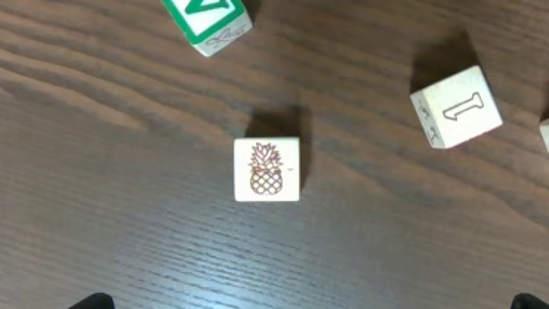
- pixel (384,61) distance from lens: 0.250 m
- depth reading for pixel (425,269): 0.252 m
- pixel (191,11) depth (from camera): 0.225 m
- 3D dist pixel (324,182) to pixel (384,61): 0.071 m
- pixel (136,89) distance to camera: 0.260 m
